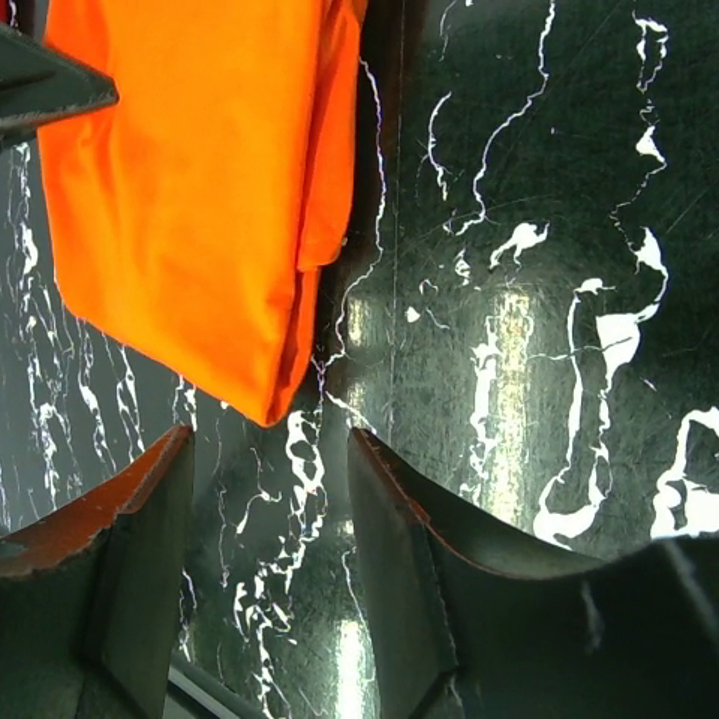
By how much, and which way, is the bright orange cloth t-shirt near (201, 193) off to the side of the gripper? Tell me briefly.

33 millimetres left, more or less.

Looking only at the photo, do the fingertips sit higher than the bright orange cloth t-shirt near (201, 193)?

No.

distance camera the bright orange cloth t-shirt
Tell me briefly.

Approximately 282 millimetres.

